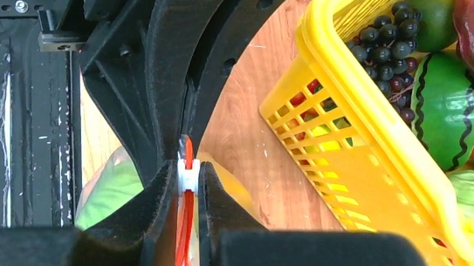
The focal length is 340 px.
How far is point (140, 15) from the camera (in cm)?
12.1
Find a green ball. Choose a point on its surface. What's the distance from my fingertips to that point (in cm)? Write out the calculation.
Where the fingertips would meet: at (189, 170), depth ≈ 14.9 cm
Green ball: at (446, 102), depth ≈ 36.7 cm
Ahead = object depth - fingertip depth = 36.7 - 14.9 = 21.8 cm
Right of the fingertips ≈ 27.1 cm
Down from the fingertips ≈ -4.5 cm
Distance = sqrt(ahead^2 + right^2 + down^2) = sqrt(21.8^2 + 27.1^2 + (-4.5)^2) = 35.1 cm
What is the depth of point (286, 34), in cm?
42.6
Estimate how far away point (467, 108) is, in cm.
35.8
